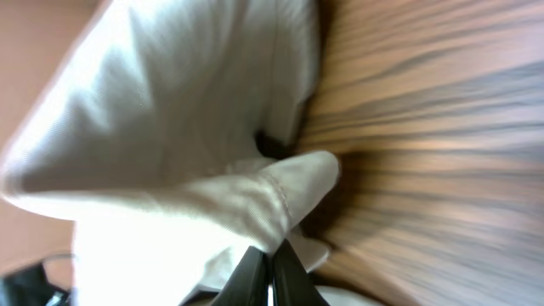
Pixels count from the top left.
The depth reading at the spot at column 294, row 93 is 163 millimeters.
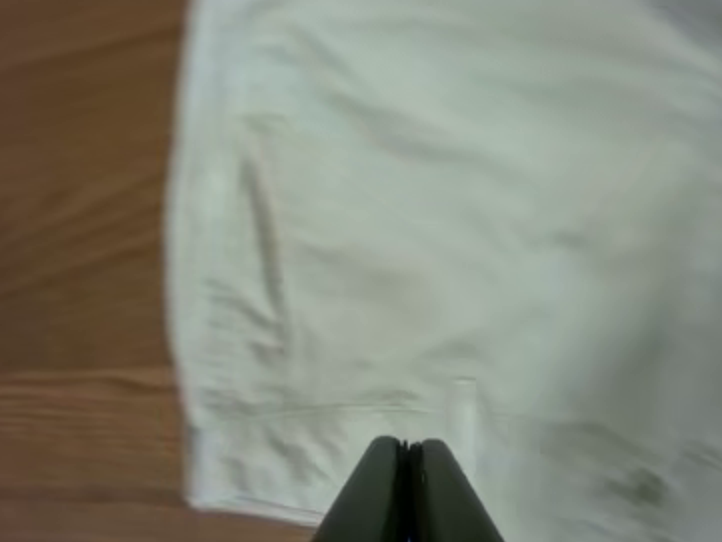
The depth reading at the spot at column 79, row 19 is 435 millimeters.
